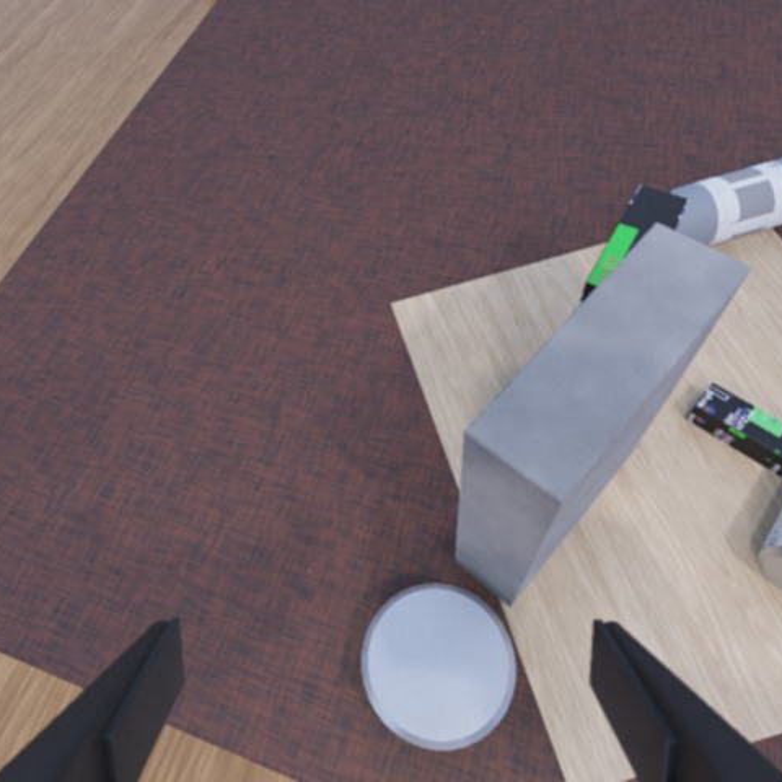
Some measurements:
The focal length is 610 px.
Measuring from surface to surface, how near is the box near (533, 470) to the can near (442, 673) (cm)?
About 1.4 centimeters.
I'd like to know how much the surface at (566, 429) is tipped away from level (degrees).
About 0 degrees.
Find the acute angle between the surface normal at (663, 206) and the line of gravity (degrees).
About 0 degrees.
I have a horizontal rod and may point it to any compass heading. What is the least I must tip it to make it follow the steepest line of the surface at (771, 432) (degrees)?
About 0 degrees.
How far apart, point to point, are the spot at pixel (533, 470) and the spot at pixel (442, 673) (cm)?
About 16.9 centimeters.
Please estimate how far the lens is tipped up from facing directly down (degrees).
About 30 degrees.
